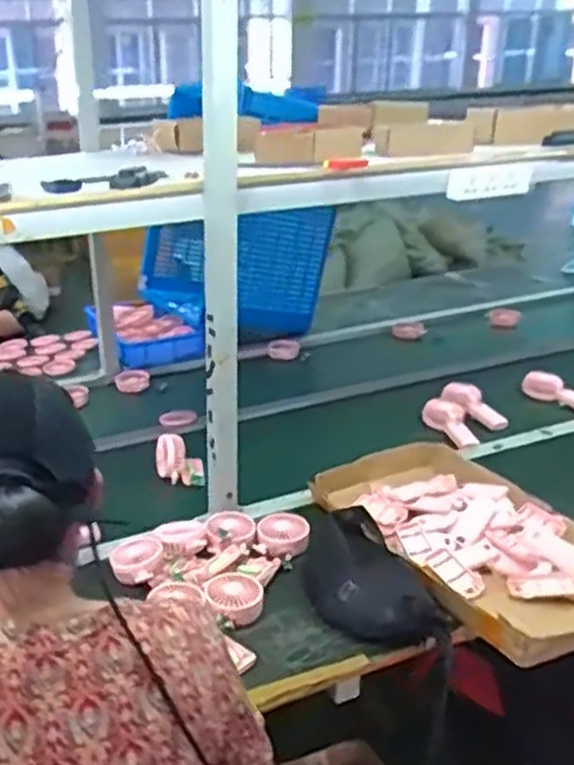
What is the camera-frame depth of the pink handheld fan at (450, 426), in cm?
165.4
